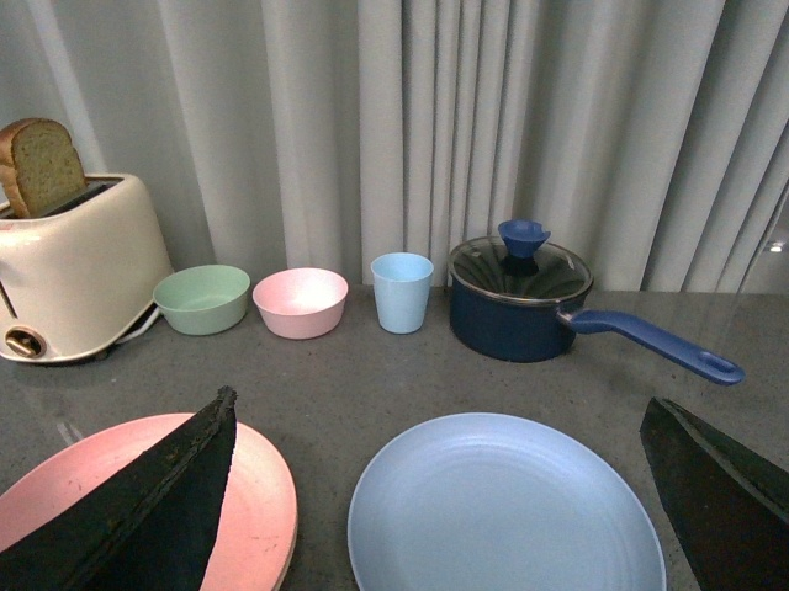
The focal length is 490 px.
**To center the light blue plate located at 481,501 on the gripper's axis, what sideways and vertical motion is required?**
Right by 6.2 cm / down by 27.2 cm.

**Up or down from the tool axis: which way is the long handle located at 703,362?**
Down.

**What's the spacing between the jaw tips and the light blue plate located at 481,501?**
33.6 cm.

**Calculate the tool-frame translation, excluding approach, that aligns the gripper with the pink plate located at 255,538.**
Left by 11.0 cm / down by 26.0 cm.

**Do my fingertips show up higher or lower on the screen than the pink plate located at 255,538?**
Higher.

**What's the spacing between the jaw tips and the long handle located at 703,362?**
41.7 cm.

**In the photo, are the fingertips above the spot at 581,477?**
Yes.

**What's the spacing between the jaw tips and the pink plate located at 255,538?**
31.8 cm.

